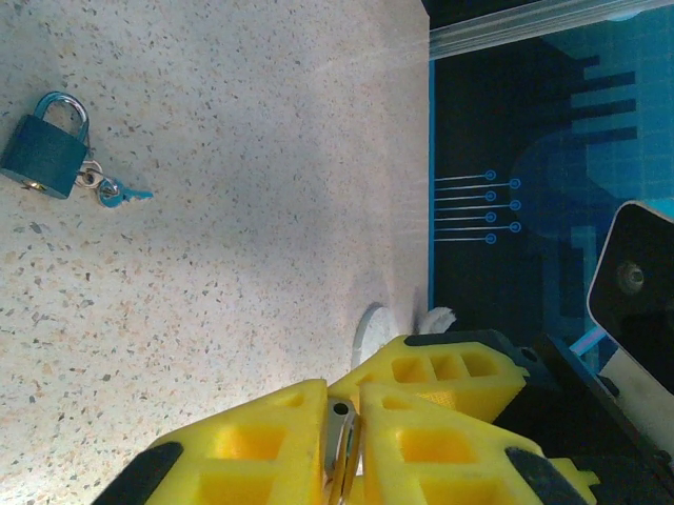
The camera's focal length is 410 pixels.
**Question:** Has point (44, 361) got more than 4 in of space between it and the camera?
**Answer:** yes

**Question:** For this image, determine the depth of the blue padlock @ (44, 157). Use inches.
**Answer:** 6.2 in

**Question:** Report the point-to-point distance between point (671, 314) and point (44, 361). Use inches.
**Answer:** 8.5 in

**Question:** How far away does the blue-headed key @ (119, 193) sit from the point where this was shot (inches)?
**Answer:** 7.6 in

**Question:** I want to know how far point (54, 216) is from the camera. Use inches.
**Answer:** 6.7 in

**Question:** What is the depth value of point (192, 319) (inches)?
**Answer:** 9.3 in

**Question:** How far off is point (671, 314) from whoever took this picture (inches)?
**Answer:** 4.1 in

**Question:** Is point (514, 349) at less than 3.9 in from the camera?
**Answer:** no

